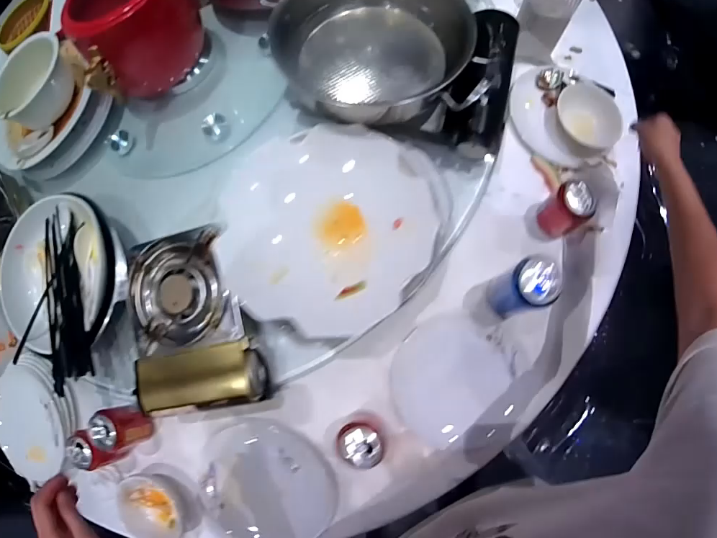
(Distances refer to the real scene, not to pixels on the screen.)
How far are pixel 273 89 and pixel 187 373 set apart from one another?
19.47 inches

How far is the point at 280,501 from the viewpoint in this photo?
1.956ft

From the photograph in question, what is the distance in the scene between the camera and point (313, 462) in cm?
60.5

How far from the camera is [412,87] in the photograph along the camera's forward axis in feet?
2.009

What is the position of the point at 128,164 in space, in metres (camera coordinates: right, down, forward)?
(-0.438, -0.189, 0.737)

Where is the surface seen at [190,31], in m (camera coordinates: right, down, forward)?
(-0.302, -0.401, 0.645)

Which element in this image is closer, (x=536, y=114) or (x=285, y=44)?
(x=285, y=44)

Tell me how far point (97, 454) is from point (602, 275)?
0.839m

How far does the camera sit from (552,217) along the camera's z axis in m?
0.651

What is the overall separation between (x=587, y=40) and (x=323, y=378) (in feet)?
2.699

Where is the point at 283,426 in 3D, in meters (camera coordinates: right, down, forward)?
(-0.116, 0.235, 0.629)

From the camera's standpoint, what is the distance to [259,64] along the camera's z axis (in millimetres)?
738

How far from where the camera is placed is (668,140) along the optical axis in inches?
17.54

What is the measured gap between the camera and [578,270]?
64.2 cm

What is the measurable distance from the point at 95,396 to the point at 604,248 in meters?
0.918

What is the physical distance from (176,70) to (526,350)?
78.4 cm

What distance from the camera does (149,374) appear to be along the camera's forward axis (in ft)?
1.821

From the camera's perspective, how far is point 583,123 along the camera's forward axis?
0.655 m

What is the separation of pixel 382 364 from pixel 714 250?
46.4 cm

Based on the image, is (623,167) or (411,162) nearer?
(411,162)
